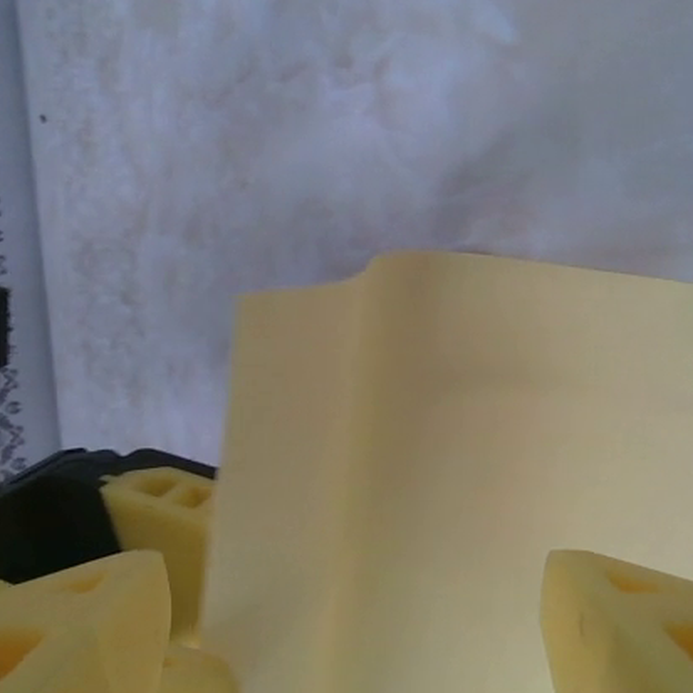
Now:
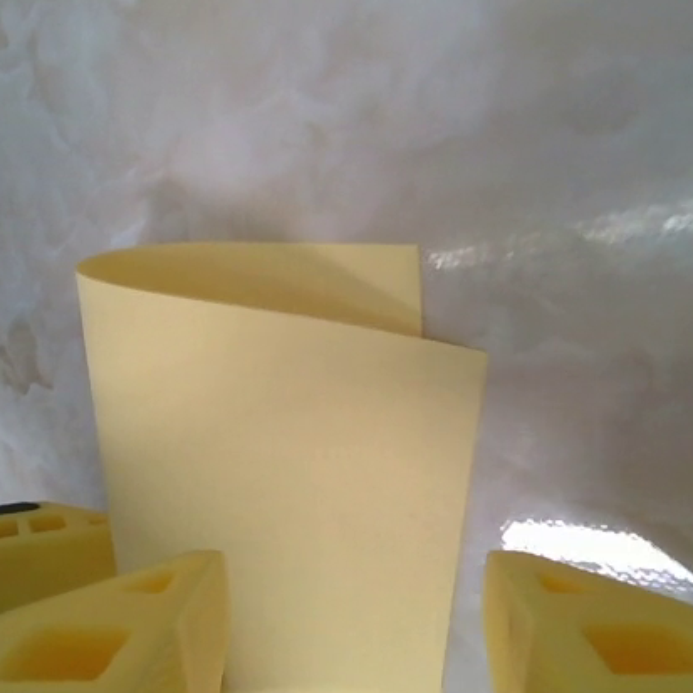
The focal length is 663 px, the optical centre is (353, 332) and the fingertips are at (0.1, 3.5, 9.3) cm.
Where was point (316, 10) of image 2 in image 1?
out of view
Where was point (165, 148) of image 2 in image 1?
[516, 175]
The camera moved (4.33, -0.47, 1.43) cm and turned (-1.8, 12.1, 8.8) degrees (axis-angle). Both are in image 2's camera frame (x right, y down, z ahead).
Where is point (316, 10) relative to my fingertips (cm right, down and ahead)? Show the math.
Same point in image 1: out of view, so can't triangulate
Depth by eye: about 11.8 cm
Right of the camera = (x - centre x) * depth / focal length = (316 - 353) * 11.8 / 663 = -0.7 cm
Down from the camera = (y - centre y) * depth / focal length = (10 - 332) * 11.8 / 663 = -5.7 cm
Offset = (right, down, depth) - fingertips = (-0.7, -5.7, 11.8) - (0.1, 3.5, 9.3) = (-0.8, -9.2, 2.5) cm
Between the fingers? no
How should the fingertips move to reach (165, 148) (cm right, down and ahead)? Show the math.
Same point in image 1: (516, 175)
Lens distortion: small
With the camera's turn undone = (516, 175) rotated by (1.8, -12.1, -8.8) degrees = (347, 145)
Disparity in x = 347 - 165 = 182 px
Pixels from centre = 347 - 353 = -6 px
Depth = (focal length * move right - pixels from centre * move ahead) / disparity = (663 * 4.33 - (-6) * 1.43) / 182 = (2870.79 - (-8.58)) / 182 = 2879.37 / 182 = 15.8 cm
Right of the camera = (x - centre x) * depth / focal length = (165 - 353) * 15.8 / 663 = -4.5 cm
Down from the camera = (y - centre y) * depth / focal length = (148 - 332) * 15.8 / 663 = -4.4 cm
Offset = (right, down, depth) - fingertips = (-4.5, -4.4, 15.8) - (0.1, 3.5, 9.3) = (-4.6, -7.9, 6.5) cm
Between the fingers? no
